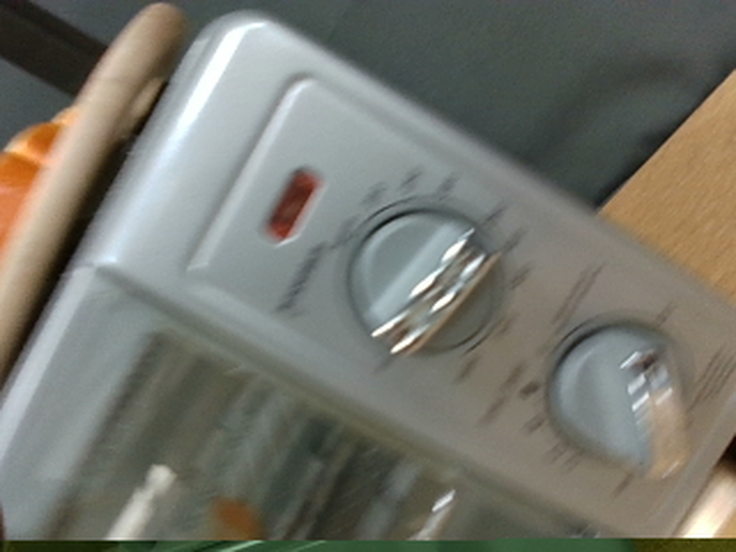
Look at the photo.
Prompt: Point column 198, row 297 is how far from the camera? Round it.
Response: 18 centimeters

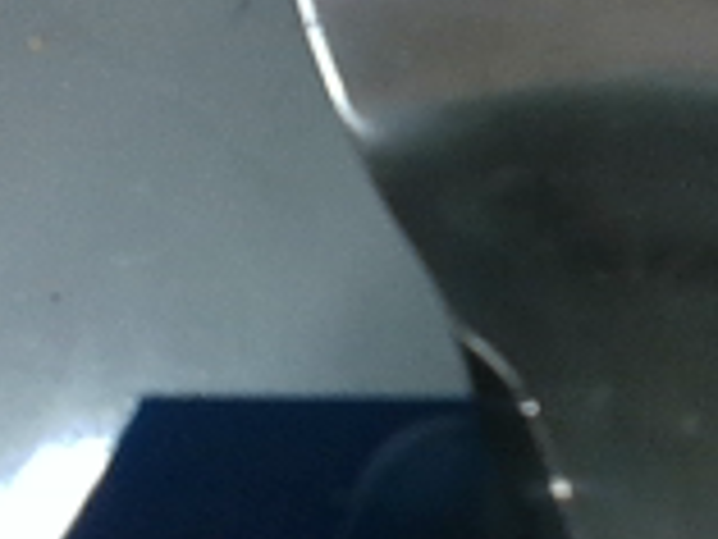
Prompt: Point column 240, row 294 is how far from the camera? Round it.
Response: 11 centimeters

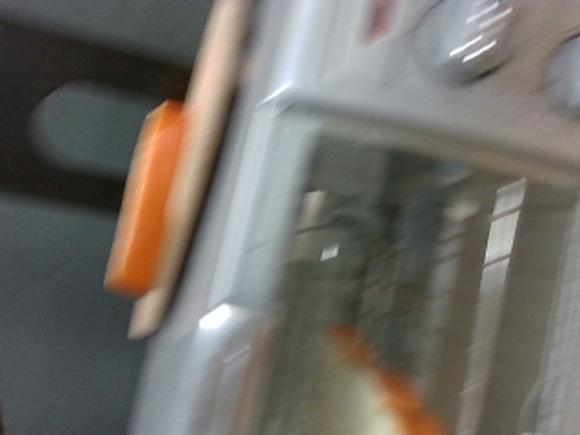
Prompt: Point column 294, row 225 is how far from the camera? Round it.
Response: 23 centimeters

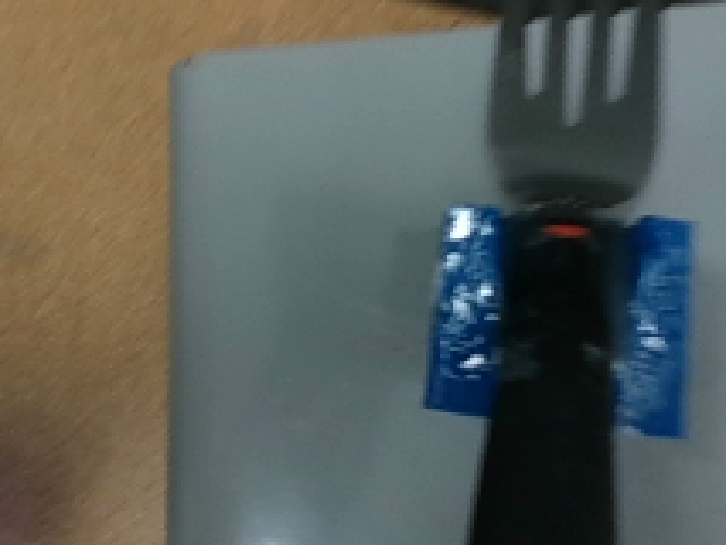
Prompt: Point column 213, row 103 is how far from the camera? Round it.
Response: 27 centimeters

